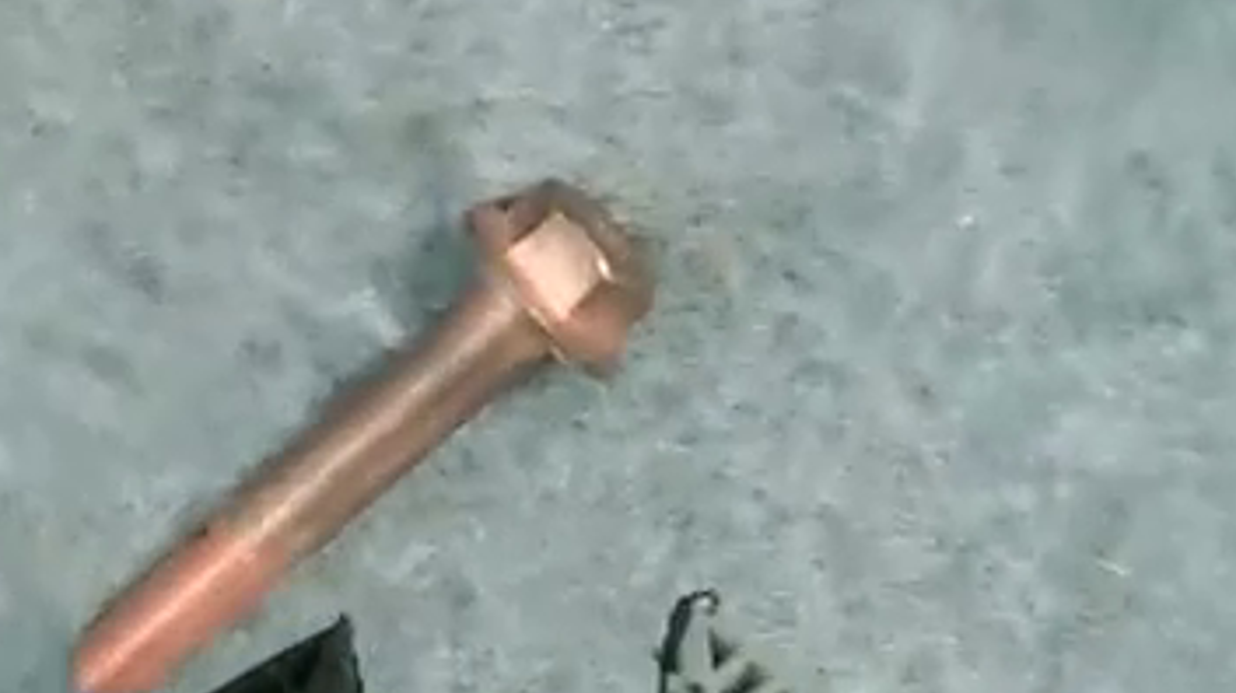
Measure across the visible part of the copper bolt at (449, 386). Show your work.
Real size ≈ 6.5 cm
Opposite edges: (209, 643), (611, 213)
Size in the image = √((611 - 209)² + (643 - 213)²) = 589 px
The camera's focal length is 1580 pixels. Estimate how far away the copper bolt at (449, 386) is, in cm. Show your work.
Depth = focal length · real size / size in the image = 1580 · 6.5 / 589 = 17.4 cm
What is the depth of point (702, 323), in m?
0.162
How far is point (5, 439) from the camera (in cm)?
16.7
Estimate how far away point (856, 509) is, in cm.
17.1
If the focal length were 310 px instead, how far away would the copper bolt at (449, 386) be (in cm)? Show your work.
Depth = focal length · real size / size in the image = 310 · 6.5 / 589 = 3.4 cm
